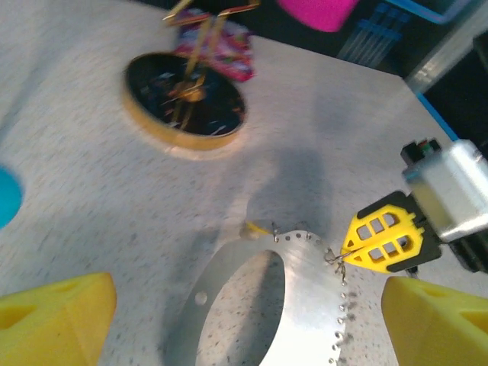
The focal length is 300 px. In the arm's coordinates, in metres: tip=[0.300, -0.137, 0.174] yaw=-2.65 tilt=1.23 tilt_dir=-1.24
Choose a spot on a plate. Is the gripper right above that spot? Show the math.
Plate: at (313, 282)
Where the gripper would land: below the image
Error right in the image ≈ 0.102 m
Error up in the image ≈ 0.062 m
Image right, in the arm's axes = (cos(yaw), sin(yaw)) = (cos(-2.65), sin(-2.65)) = (-0.882, -0.472)
Image up, in the arm's axes = (-sin(yaw), cos(yaw)) = (0.472, -0.882)
Move = error right × image right + error up × image up = 0.102 × (-0.882, -0.472) + 0.062 × (0.472, -0.882) = (-0.061, -0.103) m
Goal = tip + move = (0.300, -0.137) + (-0.061, -0.103) = (0.239, -0.240) m
Length of the move = √((-0.061)² + (-0.103)²) = 0.120 m
Lined up (within 0.02 m)? 0.120 ≥ 0.02, so no
